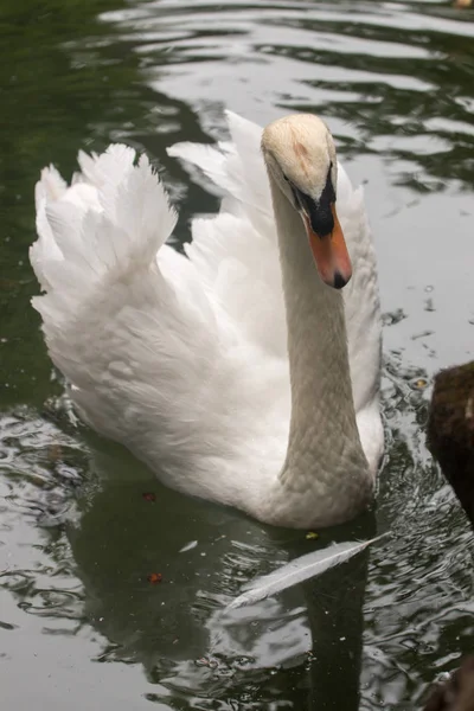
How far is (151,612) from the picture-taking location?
5078 millimetres

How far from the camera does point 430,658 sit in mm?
4531

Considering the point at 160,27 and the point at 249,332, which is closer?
the point at 249,332

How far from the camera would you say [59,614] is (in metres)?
5.06

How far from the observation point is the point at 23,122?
9.24 metres

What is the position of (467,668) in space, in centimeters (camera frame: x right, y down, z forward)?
(51, 69, 287)

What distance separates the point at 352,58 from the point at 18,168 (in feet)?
9.44

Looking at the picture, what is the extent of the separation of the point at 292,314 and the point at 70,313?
1.10 meters

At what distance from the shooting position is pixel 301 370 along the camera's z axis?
5.20 m

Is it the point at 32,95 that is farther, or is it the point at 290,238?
the point at 32,95

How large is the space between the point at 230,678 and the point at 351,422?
119cm

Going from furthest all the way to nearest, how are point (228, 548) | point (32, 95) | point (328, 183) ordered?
point (32, 95)
point (228, 548)
point (328, 183)

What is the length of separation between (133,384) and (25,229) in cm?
260

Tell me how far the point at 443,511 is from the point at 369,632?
0.79 m

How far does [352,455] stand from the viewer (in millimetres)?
5254

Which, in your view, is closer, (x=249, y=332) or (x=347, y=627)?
(x=347, y=627)

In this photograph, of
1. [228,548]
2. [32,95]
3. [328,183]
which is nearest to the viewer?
[328,183]

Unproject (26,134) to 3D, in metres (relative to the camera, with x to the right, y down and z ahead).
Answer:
(-1.47, -1.54, 9.06)

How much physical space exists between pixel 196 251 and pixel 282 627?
2049 millimetres

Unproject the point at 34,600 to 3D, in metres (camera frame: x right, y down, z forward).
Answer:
(-0.80, 0.97, 5.14)

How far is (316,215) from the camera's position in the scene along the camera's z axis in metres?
4.43

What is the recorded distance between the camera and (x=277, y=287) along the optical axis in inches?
230

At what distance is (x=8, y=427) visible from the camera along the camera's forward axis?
6195mm
